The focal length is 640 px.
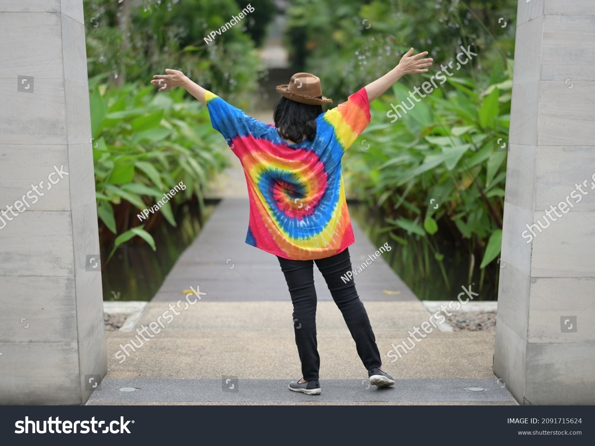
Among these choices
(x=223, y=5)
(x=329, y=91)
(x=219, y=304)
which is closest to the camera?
(x=219, y=304)

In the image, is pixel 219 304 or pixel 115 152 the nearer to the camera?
pixel 219 304

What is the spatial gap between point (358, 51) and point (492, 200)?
197 centimetres

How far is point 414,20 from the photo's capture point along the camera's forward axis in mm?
12796

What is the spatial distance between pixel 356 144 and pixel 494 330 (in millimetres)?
5895

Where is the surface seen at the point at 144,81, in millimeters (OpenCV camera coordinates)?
(-2170, -2009, 9079)

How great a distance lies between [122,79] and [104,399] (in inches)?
243

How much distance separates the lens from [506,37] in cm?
1030

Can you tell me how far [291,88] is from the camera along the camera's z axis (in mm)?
2932

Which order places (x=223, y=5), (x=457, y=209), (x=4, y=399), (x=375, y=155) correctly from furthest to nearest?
(x=223, y=5) > (x=375, y=155) > (x=457, y=209) > (x=4, y=399)

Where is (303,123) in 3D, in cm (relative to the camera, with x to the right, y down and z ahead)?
(3, -46, 293)

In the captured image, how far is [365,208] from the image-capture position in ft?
32.2

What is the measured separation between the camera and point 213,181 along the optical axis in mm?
11188

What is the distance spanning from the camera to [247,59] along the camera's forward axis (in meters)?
19.3

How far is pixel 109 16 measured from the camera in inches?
479

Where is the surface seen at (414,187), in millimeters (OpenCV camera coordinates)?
(1266, -386, 6910)

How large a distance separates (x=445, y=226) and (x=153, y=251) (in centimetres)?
327

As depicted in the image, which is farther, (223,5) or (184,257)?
(223,5)

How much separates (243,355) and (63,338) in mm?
1117

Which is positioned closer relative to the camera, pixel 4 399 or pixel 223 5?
pixel 4 399

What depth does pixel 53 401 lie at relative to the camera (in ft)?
9.79

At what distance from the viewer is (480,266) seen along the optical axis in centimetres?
602

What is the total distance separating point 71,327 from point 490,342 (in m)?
2.43
